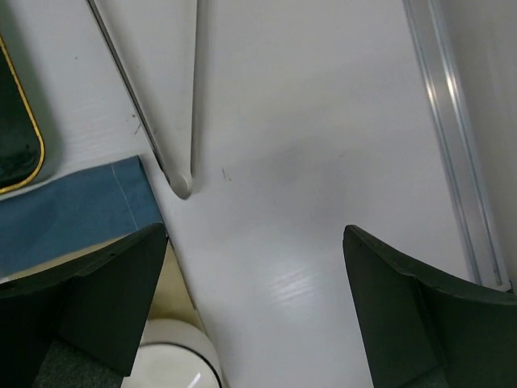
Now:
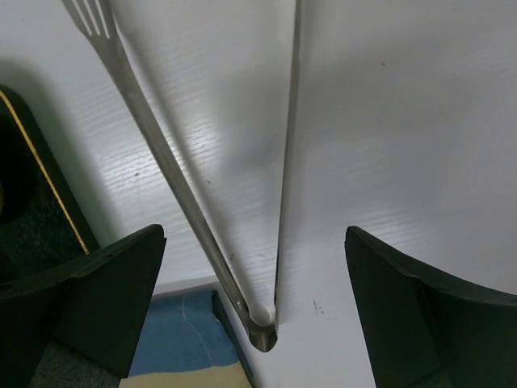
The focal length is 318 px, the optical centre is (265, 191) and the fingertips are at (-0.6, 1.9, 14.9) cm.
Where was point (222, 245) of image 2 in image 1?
[147, 117]
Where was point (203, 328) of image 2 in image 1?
[130, 187]
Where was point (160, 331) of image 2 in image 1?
[90, 195]
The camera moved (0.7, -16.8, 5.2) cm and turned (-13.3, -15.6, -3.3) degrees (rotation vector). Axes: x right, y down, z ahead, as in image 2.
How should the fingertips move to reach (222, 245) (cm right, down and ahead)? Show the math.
Same point in image 1: (147, 117)
Lens distortion: small
Without the rotation = (147, 117) rotated by (13.3, 15.6, 3.3) degrees = (240, 36)
Parallax in y = 36 − 245 = -209 px
Pixels from centre = 36 − 191 = -155 px
Depth = (focal length × move down − pixels from centre × move ahead) ÷ parallax = (318 × (-16.8) − (-155) × 5.2) ÷ (-209) = (-5342.4 − (-806)) ÷ (-209) = -4536.4 ÷ (-209) = 21.7 cm
Right of the camera = (x − centre x) × depth ÷ focal length = (222 − 265) × 21.7 ÷ 318 = -2.9 cm
Down from the camera = (y − centre y) × depth ÷ focal length = (245 − 191) × 21.7 ÷ 318 = 3.7 cm
Offset = (right, down, depth) − fingertips = (-2.9, 3.7, 21.7) − (-0.6, 1.9, 14.9) = (-2.3, 1.8, 6.8) cm
Would the fingertips close on that exact spot? no
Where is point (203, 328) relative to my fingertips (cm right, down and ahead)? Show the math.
Same point in image 1: (130, 187)
Lens distortion: small
Without the rotation = (130, 187) rotated by (13.3, 15.6, 3.3) degrees = (224, 109)
Parallax in y = 109 − 328 = -219 px
Pixels from centre = 109 − 191 = -82 px
Depth = (focal length × move down − pixels from centre × move ahead) ÷ parallax = (318 × (-16.8) − (-82) × 5.2) ÷ (-219) = (-5342.4 − (-426.4)) ÷ (-219) = -4916 ÷ (-219) = 22.4 cm
Right of the camera = (x − centre x) × depth ÷ focal length = (203 − 265) × 22.4 ÷ 318 = -4.4 cm
Down from the camera = (y − centre y) × depth ÷ focal length = (328 − 191) × 22.4 ÷ 318 = 9.7 cm
Offset = (right, down, depth) − fingertips = (-4.4, 9.7, 22.4) − (-0.6, 1.9, 14.9) = (-3.8, 7.8, 7.5) cm
Would the fingertips close on that exact spot? no
